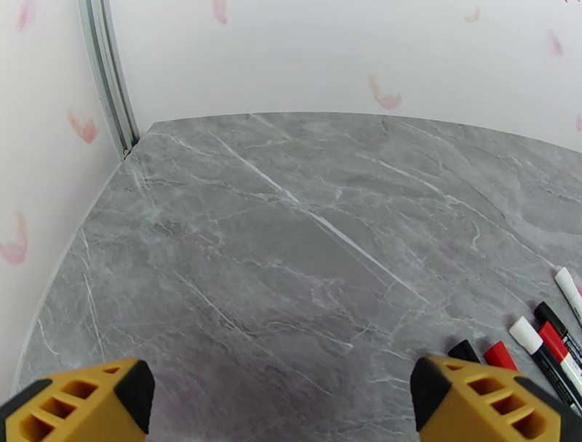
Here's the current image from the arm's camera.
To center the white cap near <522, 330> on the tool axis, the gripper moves 0.176 metres right and 0.057 metres down.
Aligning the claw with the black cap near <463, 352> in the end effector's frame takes 0.114 metres right and 0.059 metres down.
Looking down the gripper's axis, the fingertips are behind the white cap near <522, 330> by 0.050 metres.
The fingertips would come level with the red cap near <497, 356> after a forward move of 0.036 metres.
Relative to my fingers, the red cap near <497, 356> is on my right.
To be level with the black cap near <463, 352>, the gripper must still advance 0.046 metres.
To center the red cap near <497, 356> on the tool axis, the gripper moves 0.142 metres right and 0.061 metres down.
